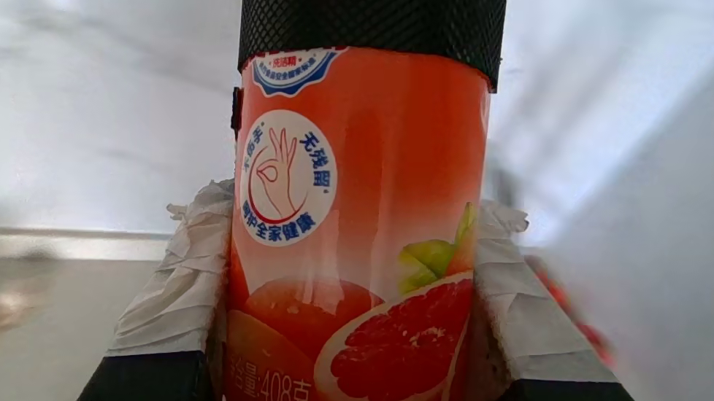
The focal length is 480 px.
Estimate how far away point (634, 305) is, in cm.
71.6
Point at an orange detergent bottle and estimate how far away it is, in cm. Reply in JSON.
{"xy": [360, 157], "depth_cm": 8.8}
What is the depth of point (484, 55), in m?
0.094
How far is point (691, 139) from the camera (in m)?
0.647
